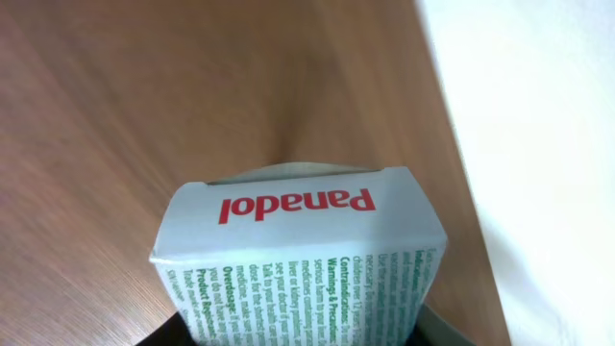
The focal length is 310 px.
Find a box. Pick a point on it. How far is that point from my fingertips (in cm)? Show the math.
Where the fingertips would meet: at (305, 284), depth ≈ 9.5 cm
Box: at (295, 259), depth ≈ 5.3 cm
Ahead = object depth − fingertip depth = 5.3 − 9.5 = -4.2 cm
Right of the fingertips ≈ -0.1 cm
Down from the fingertips ≈ -1.9 cm
Total distance = √(ahead² + right² + down²) = √((-4.2)² + (-0.1)² + (-1.9)²) = 4.6 cm
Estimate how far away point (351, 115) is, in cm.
40.9
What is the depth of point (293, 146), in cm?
38.1
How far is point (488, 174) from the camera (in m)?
0.514
